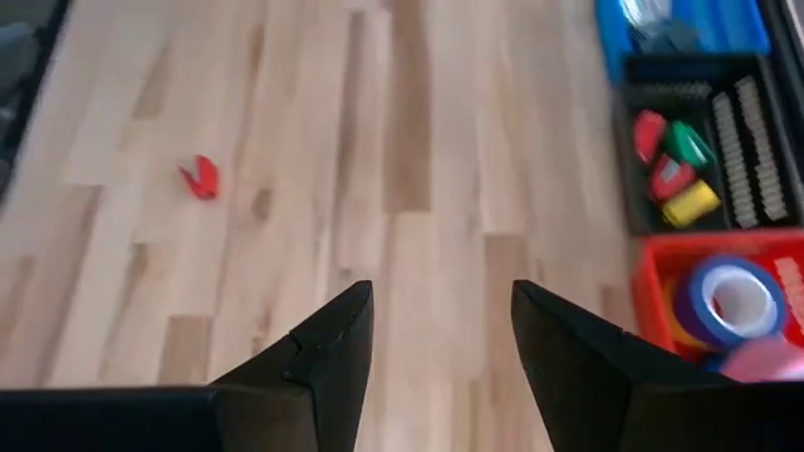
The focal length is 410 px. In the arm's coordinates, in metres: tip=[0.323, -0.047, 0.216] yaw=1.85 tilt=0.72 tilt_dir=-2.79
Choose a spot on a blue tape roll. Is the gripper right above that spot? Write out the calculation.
Blue tape roll: at (721, 301)
Spot straight below the gripper: (440, 350)
Offset right in the picture ≈ 0.204 m
Offset up in the picture ≈ 0.031 m
Picture right, in the arm's axes = (cos(yaw), sin(yaw)) = (cos(1.85), sin(1.85)) = (-0.276, 0.961)
Picture up, in the arm's axes = (-sin(yaw), cos(yaw)) = (-0.961, -0.276)
Move = offset right × picture right + offset up × picture up = 0.204 × (-0.276, 0.961) + 0.031 × (-0.961, -0.276) = (-0.086, 0.187) m
Target = tip + move = (0.323, -0.047) + (-0.086, 0.187) = (0.237, 0.140) m
Length of the move = √((-0.086)² + 0.187²) = 0.206 m
Lined up (within 0.02 m)? 0.206 ≥ 0.02, so no
